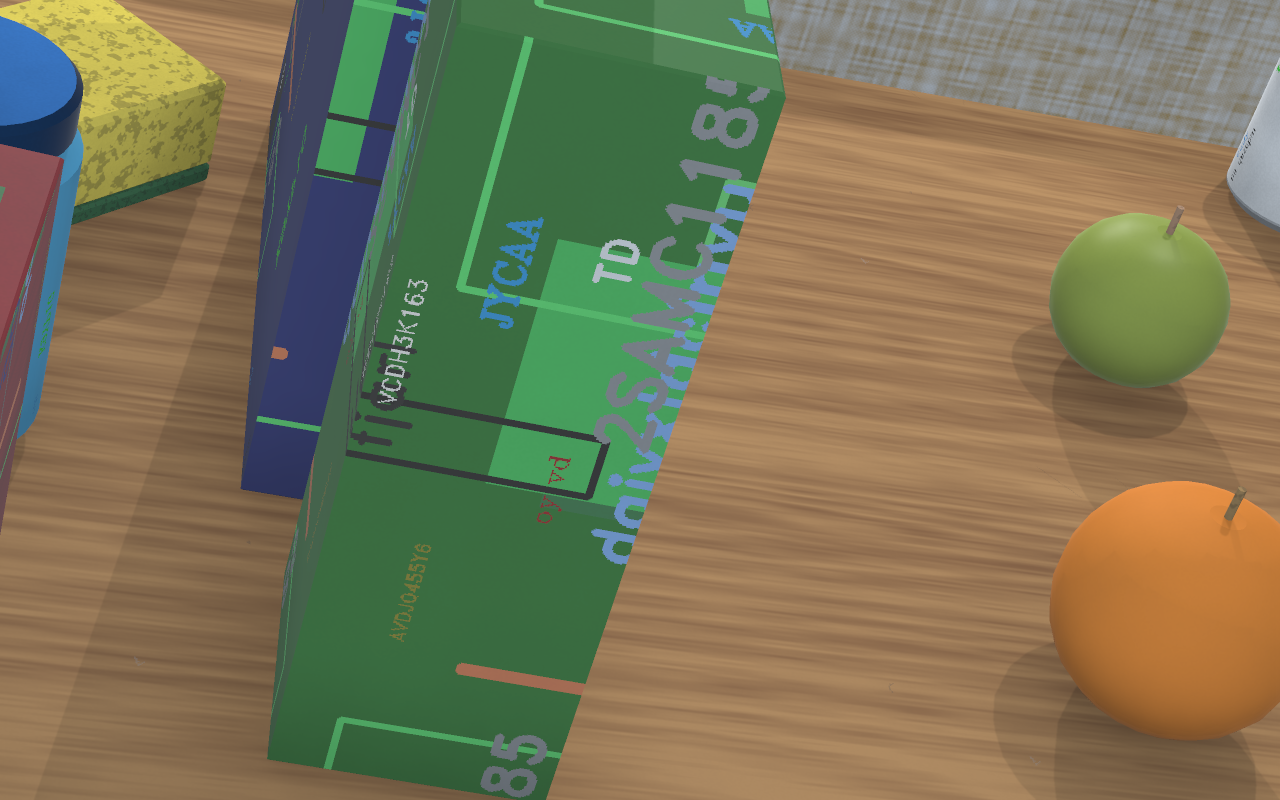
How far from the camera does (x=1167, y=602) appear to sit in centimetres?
73.1

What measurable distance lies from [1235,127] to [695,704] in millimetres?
828

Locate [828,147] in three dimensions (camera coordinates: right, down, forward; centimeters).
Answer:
(6.9, -9.3, 100.3)

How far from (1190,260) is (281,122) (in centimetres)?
29.8

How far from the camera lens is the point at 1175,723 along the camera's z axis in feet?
2.44

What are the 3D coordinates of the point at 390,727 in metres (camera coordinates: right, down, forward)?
(-0.061, 0.080, 0.666)

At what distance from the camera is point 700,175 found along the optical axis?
0.58 meters

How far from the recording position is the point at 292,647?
659mm

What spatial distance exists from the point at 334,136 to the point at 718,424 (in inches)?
7.77

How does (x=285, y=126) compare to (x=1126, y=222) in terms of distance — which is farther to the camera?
(x=1126, y=222)

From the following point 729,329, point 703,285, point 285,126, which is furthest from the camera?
point 729,329

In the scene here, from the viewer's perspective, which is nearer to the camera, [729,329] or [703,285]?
[703,285]

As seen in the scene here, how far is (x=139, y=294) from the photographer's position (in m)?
0.81

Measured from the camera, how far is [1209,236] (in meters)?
1.03

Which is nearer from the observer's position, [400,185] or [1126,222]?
[400,185]

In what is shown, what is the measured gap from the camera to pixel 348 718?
66.3cm

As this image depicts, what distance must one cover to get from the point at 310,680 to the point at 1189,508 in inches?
9.87

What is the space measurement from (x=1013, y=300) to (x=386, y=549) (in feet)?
1.23

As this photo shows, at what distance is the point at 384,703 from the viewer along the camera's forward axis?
2.168ft

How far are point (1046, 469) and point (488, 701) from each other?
270 millimetres

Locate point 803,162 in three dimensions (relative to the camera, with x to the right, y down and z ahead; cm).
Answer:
(5.9, -8.6, 98.9)

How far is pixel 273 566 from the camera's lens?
2.396 ft

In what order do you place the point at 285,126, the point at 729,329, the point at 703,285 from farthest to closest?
1. the point at 729,329
2. the point at 285,126
3. the point at 703,285
